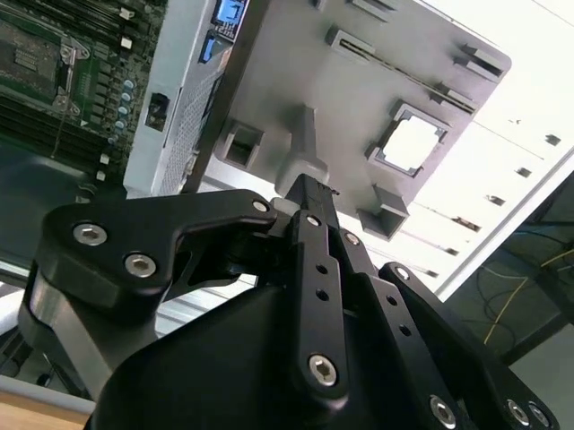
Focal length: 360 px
Between the surface at (454,406) and the surface at (431,299), the one lying at greater depth is the surface at (431,299).
The Euclidean distance from the surface at (454,406) to the surface at (44,207) measures 35.0 centimeters.
The surface at (534,54) has a depth from the camera of 31.7 centimeters.
The photo places the surface at (77,177) at a depth of 36.6 centimeters.
A straight line from the surface at (431,299) to the surface at (534,54) would be 32.4 centimeters long.
